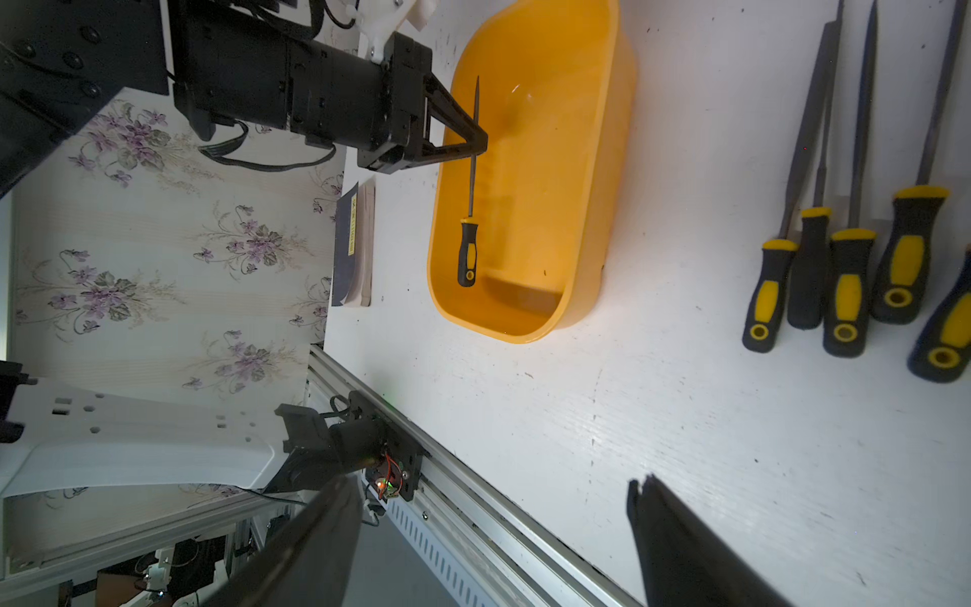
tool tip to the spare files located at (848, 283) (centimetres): 20.7
